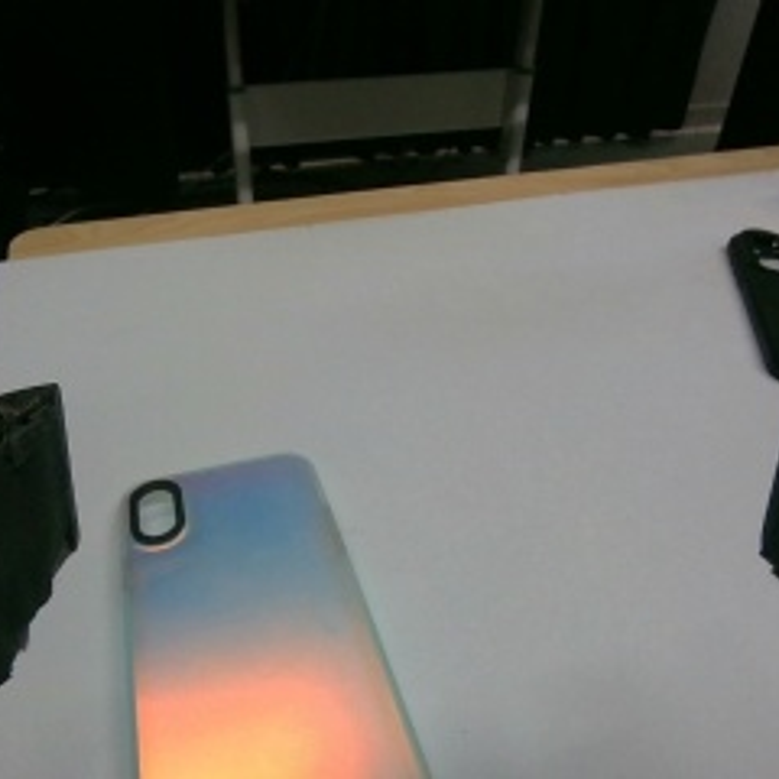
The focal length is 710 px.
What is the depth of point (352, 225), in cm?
48.1
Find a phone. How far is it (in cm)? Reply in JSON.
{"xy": [264, 689], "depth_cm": 20.3}
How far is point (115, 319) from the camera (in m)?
0.377
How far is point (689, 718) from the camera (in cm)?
20.5
